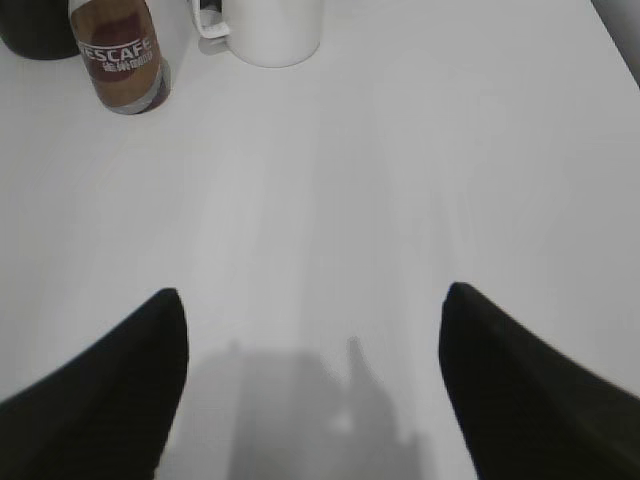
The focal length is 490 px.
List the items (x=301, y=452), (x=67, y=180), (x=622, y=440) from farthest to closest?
(x=67, y=180)
(x=301, y=452)
(x=622, y=440)

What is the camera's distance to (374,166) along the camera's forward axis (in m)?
0.35

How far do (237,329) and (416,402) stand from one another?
0.343ft

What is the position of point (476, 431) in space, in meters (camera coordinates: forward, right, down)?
(0.095, 0.030, 0.040)

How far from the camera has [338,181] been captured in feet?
1.13

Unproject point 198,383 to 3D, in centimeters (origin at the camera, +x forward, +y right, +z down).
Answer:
(25.8, -6.5, 8.5)

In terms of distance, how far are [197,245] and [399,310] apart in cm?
13.1

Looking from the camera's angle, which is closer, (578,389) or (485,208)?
(578,389)

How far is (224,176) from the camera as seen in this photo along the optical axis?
343 mm

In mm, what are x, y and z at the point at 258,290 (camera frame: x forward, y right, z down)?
(291, -38, 41)

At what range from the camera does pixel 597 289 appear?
30.3cm

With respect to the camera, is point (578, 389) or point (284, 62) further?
point (284, 62)

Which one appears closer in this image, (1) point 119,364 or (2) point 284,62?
(1) point 119,364

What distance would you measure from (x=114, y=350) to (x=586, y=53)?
0.49 m

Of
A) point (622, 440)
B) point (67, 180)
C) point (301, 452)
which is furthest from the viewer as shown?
point (67, 180)

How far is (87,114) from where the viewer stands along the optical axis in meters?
0.37

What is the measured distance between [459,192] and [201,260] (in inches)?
7.13

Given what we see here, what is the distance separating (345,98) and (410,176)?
94mm

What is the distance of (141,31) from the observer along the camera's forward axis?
0.33m

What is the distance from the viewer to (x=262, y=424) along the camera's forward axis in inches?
9.78

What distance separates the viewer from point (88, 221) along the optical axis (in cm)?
31.5

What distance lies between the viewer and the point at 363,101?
39.7 centimetres

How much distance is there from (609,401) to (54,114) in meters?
0.40
